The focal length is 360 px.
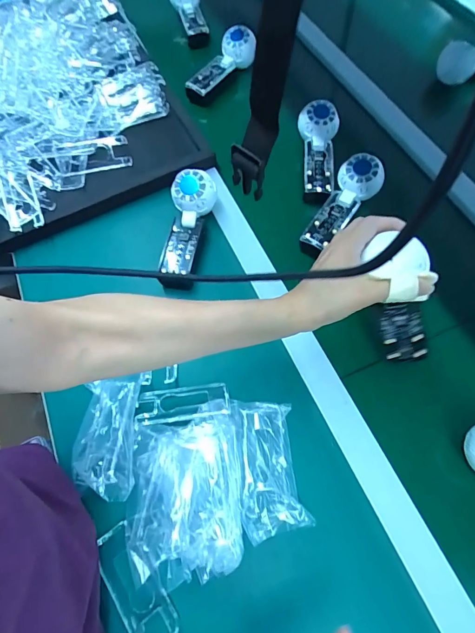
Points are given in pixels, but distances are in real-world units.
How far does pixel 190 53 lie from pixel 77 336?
78.4 centimetres

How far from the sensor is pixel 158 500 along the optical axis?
383mm

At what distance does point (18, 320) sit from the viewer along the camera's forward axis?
0.234 meters

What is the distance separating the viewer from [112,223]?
1.864ft

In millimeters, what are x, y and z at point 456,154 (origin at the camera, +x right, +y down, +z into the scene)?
(441, -327, 724)

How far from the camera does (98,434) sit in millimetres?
412

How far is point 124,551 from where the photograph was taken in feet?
1.202

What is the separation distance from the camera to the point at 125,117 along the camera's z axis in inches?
23.98

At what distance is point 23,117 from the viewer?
1.951 ft

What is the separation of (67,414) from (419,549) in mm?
418

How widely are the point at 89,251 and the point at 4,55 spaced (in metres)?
0.343

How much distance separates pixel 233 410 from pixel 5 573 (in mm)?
264

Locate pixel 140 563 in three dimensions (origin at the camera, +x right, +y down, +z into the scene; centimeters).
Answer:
(-9.5, 24.2, 35.2)

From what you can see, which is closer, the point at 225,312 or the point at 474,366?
the point at 225,312

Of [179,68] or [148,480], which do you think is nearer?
[148,480]

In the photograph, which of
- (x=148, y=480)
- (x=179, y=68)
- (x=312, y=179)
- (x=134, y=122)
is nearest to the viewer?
(x=148, y=480)

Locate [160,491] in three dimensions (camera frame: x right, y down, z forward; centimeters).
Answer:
(-8.3, 18.7, 38.5)

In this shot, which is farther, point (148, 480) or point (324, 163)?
point (324, 163)

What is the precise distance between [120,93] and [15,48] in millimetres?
179

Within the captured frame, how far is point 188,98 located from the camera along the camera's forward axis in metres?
0.675

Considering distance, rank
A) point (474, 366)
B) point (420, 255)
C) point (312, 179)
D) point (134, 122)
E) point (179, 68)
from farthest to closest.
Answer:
point (179, 68)
point (134, 122)
point (312, 179)
point (474, 366)
point (420, 255)

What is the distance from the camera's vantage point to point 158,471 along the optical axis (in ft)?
1.279

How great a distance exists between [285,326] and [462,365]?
285mm
